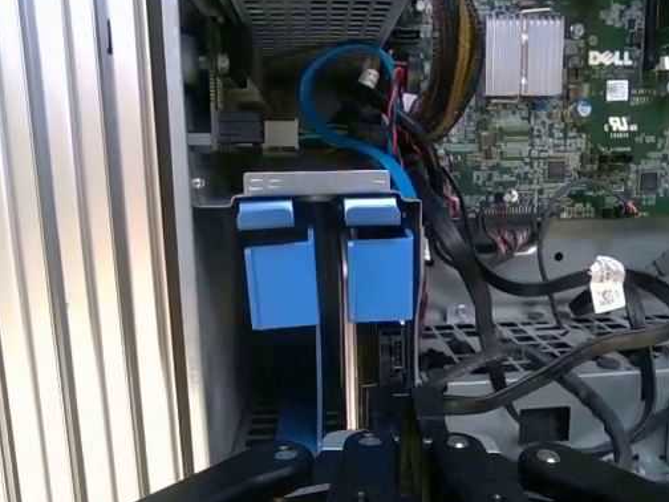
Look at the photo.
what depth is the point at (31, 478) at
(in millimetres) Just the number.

337

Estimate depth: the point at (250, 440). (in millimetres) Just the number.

231

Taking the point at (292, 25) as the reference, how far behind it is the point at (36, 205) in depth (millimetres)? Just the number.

131

